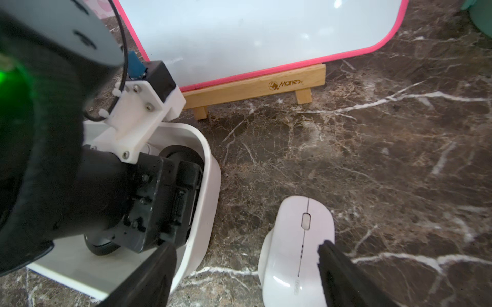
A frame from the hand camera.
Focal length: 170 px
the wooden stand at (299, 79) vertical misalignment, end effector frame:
Up by 7.2 centimetres.
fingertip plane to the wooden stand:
14.2 centimetres.
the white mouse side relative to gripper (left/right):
Right.
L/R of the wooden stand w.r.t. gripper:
Right.
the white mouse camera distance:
16.7 centimetres.
